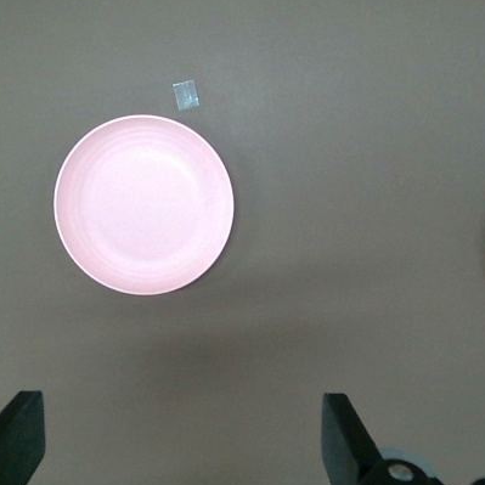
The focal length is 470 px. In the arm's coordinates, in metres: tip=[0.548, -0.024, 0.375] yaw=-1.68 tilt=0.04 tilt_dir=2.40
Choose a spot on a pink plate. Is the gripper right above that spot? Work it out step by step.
Pink plate: pixel (144, 202)
Spot straight below the gripper: (212, 242)
Error right in the image: about -0.076 m
Error up in the image: about 0.046 m
Image right, in the arm's axes = (cos(yaw), sin(yaw)) = (cos(-1.68), sin(-1.68)) = (-0.109, -0.994)
Image up, in the arm's axes = (-sin(yaw), cos(yaw)) = (0.994, -0.109)
Move = error right * image right + error up * image up = -0.076 * (-0.109, -0.994) + 0.046 * (0.994, -0.109) = (0.054, 0.071) m
Goal = tip + move = (0.548, -0.024) + (0.054, 0.071) = (0.602, 0.047) m
Distance to move = sqrt(0.054^2 + 0.071^2) = 0.089 m
Lined up (within 0.02 m)? 0.089 >= 0.02, so no
